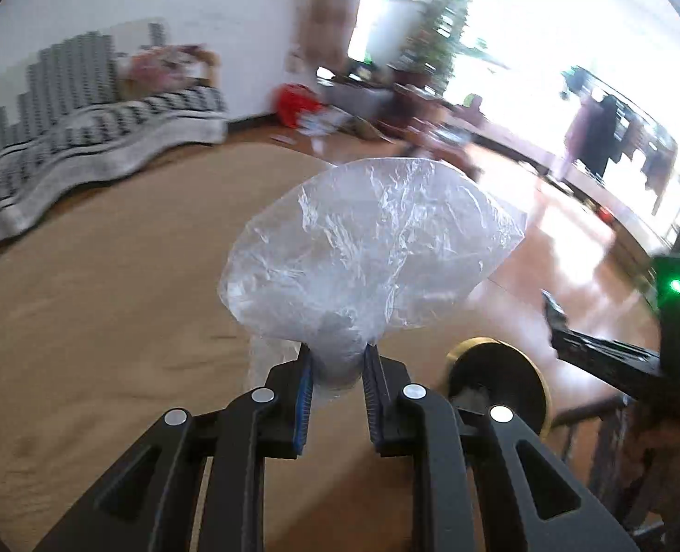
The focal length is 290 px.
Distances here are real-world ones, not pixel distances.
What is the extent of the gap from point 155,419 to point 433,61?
256.8 centimetres

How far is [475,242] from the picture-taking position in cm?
11.7

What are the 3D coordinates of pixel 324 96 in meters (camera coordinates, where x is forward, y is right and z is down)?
(2.256, -0.136, -1.660)

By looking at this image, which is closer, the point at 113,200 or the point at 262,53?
the point at 113,200

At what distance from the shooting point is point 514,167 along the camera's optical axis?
2305 mm

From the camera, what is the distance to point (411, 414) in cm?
7.1

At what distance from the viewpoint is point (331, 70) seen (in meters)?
1.91

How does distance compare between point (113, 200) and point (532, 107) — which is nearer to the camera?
point (113, 200)

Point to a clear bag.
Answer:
(370, 251)

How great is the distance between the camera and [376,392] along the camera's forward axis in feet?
0.26

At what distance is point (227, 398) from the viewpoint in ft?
0.60

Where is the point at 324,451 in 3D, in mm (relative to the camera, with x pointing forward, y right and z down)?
(167, -10, 120)

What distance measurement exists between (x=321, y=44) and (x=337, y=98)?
0.60 metres

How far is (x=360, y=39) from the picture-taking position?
201.5cm

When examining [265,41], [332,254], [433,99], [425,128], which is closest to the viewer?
[332,254]

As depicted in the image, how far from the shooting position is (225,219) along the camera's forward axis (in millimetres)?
333

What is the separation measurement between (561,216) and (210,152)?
7.631 feet

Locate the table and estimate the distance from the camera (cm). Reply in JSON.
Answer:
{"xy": [101, 293], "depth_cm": 22.2}

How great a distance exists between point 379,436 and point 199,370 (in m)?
0.18
